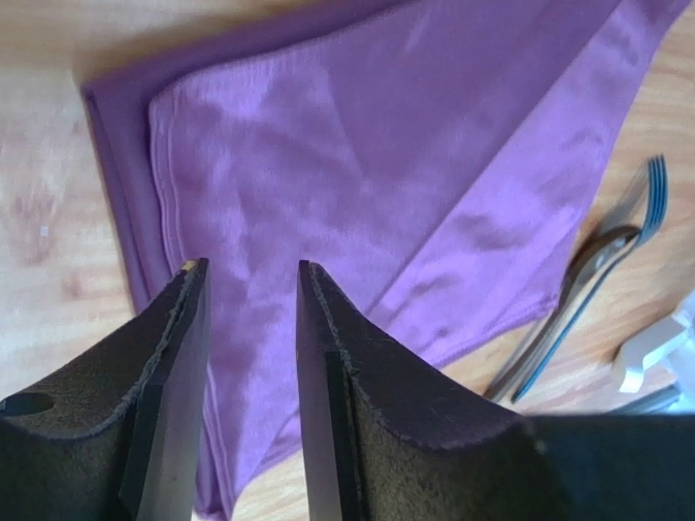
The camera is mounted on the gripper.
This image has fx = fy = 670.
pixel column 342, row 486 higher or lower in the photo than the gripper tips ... lower
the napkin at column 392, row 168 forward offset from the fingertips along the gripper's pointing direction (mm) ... 87
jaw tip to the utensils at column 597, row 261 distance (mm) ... 319
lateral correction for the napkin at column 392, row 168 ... right
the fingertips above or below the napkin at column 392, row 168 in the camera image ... below
